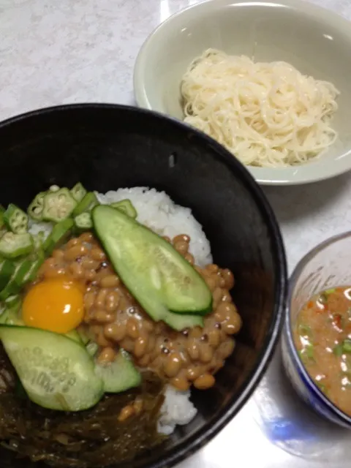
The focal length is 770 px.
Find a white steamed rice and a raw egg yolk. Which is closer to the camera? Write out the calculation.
White steamed rice: pixel (170, 227), depth: about 44.5 cm
Raw egg yolk: pixel (54, 305), depth: about 39.7 cm
Comparison: 39.7 < 44.5
Closer to the camera: raw egg yolk
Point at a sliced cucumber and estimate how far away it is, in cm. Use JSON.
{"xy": [152, 270], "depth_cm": 40.0}
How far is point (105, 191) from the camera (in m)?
0.47
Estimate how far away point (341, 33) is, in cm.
53.8
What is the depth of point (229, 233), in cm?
42.9
